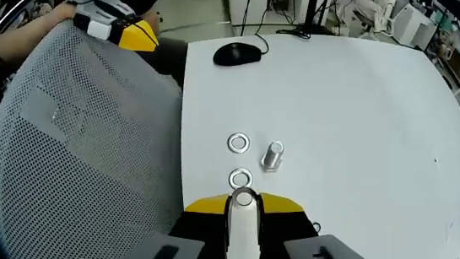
the white table @ 361,126 vs the black mouse @ 235,52, which is further away
The black mouse.
Tell me the distance from the viewpoint to the short threaded stud @ 273,154. Answer in mm. No need to be exact.
About 215 mm.
how far away is the black mouse @ 235,52 from the short threaded stud @ 273,154
Answer in mm. No need to be exact.
About 258 mm.
